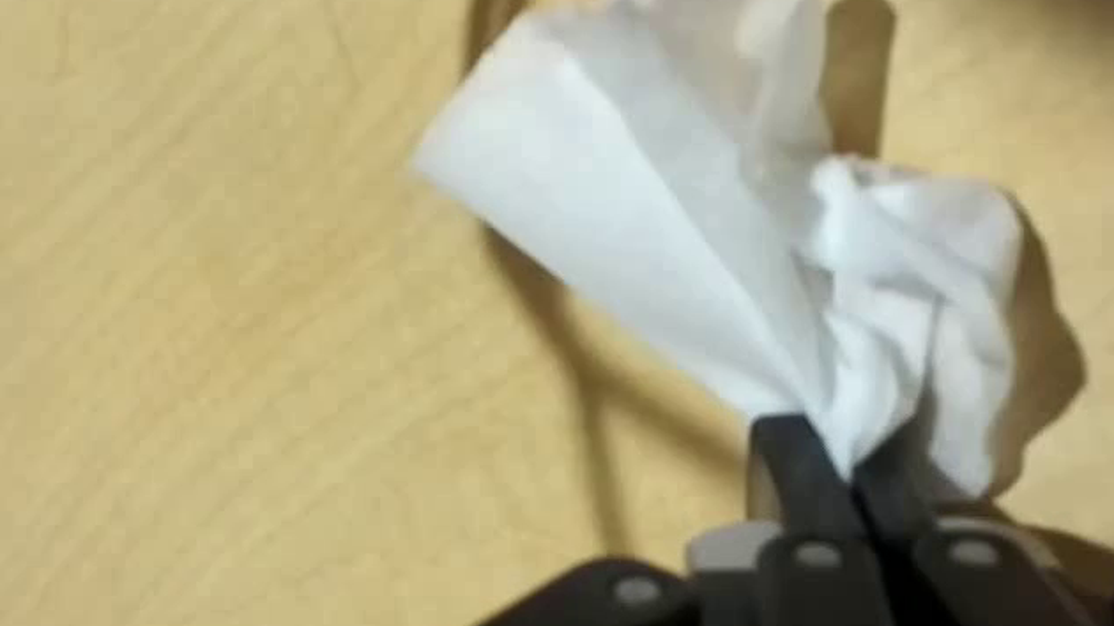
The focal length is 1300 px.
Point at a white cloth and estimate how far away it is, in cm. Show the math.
Pixel: (808, 266)
Endpoints: (547, 10), (1011, 370)
Size in pixels = √((1011 − 547)² + (370 − 10)²) = 587 px
Real size ≈ 7.1 cm
Depth = focal length × real size / size in pixels = 1300 × 7.1 / 587 = 15.7 cm
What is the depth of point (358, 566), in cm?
24.7
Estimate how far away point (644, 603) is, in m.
0.119
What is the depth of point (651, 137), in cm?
15.3
